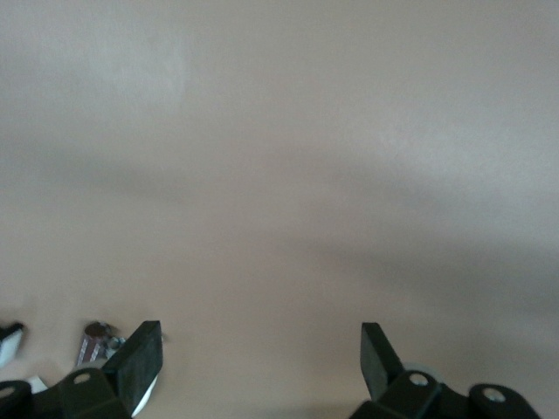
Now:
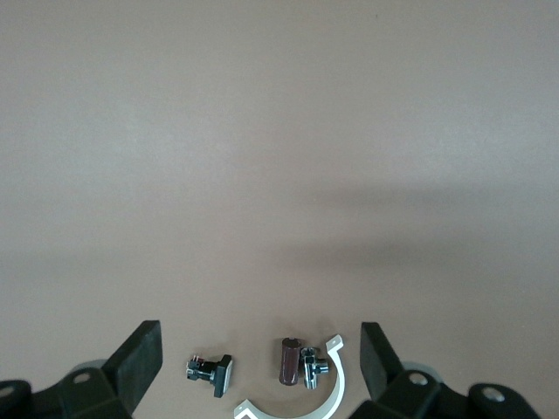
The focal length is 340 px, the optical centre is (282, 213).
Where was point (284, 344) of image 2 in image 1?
[86, 331]
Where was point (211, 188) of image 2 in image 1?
[28, 114]
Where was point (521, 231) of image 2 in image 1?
[407, 279]
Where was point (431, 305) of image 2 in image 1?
[279, 332]
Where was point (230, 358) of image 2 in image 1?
[19, 327]
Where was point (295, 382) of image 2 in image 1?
hidden
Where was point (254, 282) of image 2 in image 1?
[68, 248]
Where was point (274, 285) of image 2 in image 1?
[93, 259]
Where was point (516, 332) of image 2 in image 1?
hidden
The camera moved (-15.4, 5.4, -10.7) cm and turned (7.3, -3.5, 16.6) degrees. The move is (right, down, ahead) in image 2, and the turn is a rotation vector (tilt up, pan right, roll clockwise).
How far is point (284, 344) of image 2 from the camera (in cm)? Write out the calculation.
Match in image 1: (86, 331)
Lens distortion: small
With the camera's turn undone = (86, 331) rotated by (-7.3, 3.5, -16.6) degrees = (150, 428)
Parallax in x = 150 - 284 = -134 px
Pixels from centre = 150 - 282 = -132 px
Depth = (focal length * move right - pixels from centre * move ahead) / parallax = (340 * (-15.4) - (-132) * (-10.7)) / (-134) = (-5236 - 1412.4) / (-134) = -6648.4 / (-134) = 49.6 cm
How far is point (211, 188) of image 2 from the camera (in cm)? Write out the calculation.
Match in image 1: (28, 114)
Lens distortion: small
With the camera's turn undone = (28, 114) rotated by (-7.3, 3.5, -16.6) degrees = (52, 231)
Parallax in x = 52 - 211 = -159 px
Pixels from centre = 52 - 282 = -230 px
Depth = (focal length * move right - pixels from centre * move ahead) / parallax = (340 * (-15.4) - (-230) * (-10.7)) / (-159) = (-5236 - 2461) / (-159) = -7697 / (-159) = 48.4 cm
